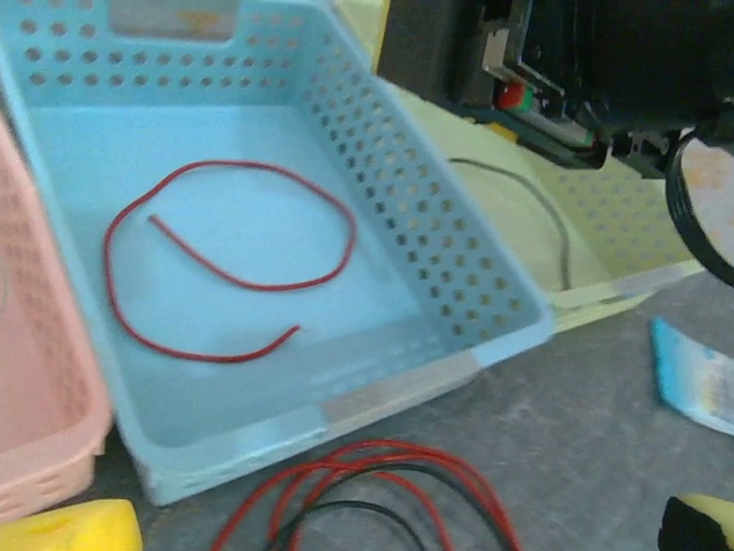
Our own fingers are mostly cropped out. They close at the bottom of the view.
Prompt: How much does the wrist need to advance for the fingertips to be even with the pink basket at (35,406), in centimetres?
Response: 12.6 centimeters

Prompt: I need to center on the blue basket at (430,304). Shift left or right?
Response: right

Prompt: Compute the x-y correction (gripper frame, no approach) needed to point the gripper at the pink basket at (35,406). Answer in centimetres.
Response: left: 16.1 centimeters / down: 6.3 centimeters

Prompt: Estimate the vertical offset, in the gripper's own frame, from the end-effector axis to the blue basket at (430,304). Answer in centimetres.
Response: down: 6.7 centimeters

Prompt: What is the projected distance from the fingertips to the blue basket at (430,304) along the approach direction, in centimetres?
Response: 25.2 centimeters

